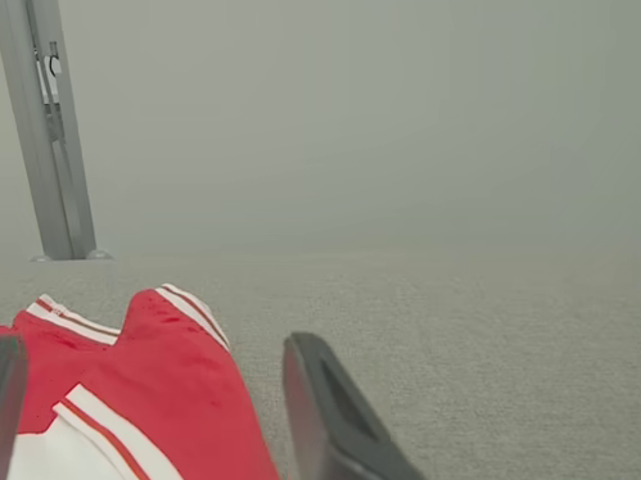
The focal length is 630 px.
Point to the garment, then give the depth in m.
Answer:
(145, 413), 0.240 m

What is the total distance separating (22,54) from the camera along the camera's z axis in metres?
0.66

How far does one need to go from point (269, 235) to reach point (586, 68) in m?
0.35

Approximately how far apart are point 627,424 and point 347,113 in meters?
0.48

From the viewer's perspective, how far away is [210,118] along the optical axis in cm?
71.4

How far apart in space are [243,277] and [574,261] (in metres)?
0.21

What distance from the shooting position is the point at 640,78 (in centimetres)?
72.9

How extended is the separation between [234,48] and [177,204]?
0.611 ft

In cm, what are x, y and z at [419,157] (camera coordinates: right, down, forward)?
(9.9, -8.8, 74.5)

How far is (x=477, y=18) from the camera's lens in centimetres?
69.7

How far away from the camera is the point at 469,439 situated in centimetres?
28.3

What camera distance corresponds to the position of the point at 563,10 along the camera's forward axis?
69.9 cm

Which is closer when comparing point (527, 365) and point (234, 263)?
point (527, 365)

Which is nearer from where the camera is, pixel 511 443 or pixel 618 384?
pixel 511 443

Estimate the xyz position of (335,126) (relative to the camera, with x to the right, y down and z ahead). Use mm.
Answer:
(12, -122, 727)

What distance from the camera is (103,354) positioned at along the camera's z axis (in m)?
0.27

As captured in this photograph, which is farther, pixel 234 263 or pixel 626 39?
pixel 626 39

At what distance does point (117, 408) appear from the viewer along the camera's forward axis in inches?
9.55
